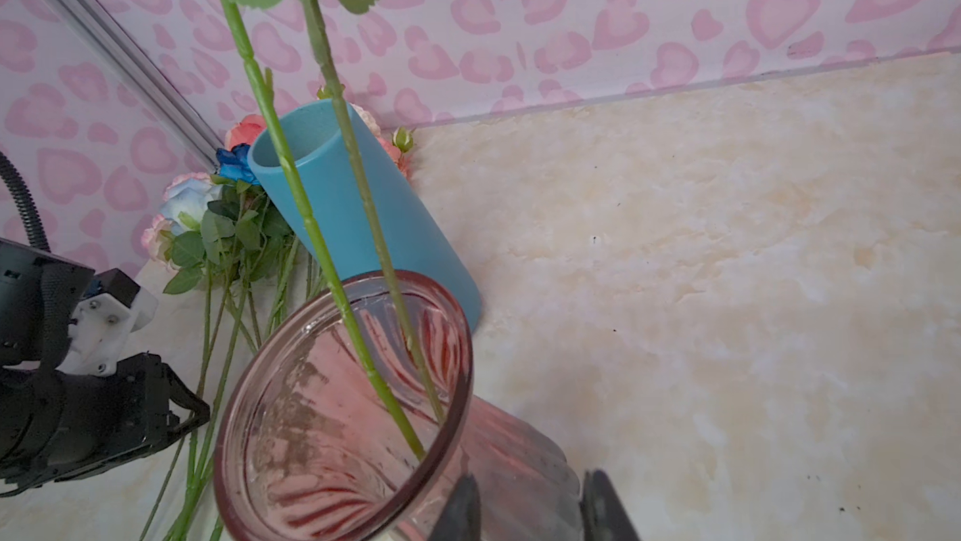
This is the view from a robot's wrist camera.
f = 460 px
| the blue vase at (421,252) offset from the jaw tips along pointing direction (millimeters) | 244 |
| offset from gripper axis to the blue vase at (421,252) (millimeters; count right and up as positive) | [-77, -76] |
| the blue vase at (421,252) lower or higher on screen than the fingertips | higher |
